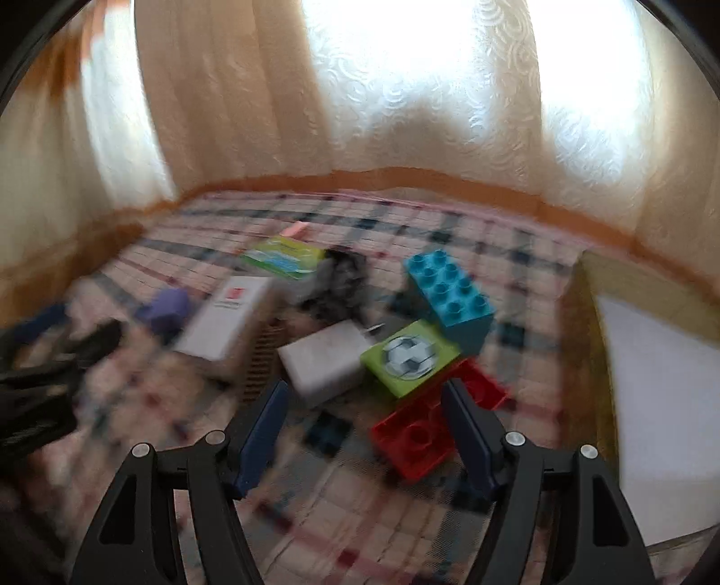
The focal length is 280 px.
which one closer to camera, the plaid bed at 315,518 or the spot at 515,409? The plaid bed at 315,518 sits closer.
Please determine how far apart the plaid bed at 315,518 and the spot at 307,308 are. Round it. It comes to 12 cm.
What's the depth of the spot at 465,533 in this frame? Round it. 9 cm.
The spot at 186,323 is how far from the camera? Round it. About 21 cm from the camera.
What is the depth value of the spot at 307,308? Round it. The depth is 17 cm.
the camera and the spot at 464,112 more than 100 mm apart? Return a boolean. True
